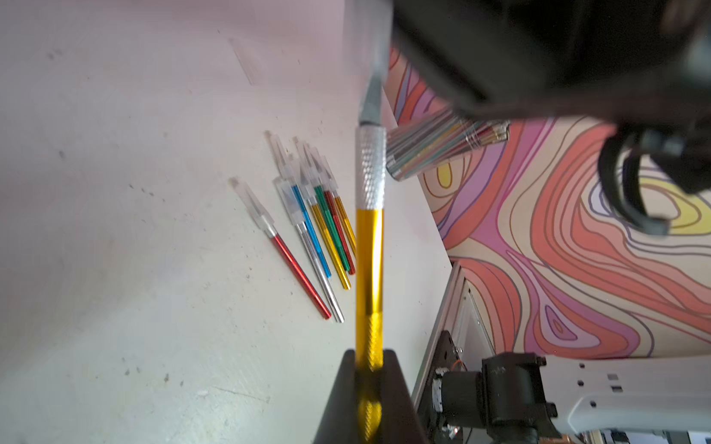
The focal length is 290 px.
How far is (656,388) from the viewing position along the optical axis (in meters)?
0.277

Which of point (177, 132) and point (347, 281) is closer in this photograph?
point (177, 132)

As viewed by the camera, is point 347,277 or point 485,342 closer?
point 347,277

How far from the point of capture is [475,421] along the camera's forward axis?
0.369 meters

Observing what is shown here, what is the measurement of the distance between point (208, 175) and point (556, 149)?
55.1 centimetres

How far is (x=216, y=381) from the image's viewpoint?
194 mm

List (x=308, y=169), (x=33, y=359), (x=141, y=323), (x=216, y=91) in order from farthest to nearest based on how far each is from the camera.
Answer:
1. (x=308, y=169)
2. (x=216, y=91)
3. (x=141, y=323)
4. (x=33, y=359)

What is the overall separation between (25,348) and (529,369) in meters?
0.425

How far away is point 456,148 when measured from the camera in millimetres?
422

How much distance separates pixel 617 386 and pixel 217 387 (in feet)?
1.230

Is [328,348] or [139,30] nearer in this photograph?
[139,30]

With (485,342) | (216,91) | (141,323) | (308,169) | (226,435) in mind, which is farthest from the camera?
(485,342)

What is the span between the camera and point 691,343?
0.511 meters

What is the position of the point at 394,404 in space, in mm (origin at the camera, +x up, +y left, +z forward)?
(-41, -10, 72)

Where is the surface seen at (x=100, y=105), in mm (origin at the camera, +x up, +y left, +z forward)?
(66, 152, 175)

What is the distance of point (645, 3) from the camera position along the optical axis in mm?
52

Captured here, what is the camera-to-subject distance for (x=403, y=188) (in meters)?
0.507

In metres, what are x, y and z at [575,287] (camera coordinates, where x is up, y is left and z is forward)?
(-0.122, -0.440, 0.567)

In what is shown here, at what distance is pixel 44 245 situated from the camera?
0.145 meters

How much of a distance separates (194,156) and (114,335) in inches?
4.55

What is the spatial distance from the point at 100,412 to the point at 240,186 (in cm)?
14.9

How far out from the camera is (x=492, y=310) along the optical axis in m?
0.669
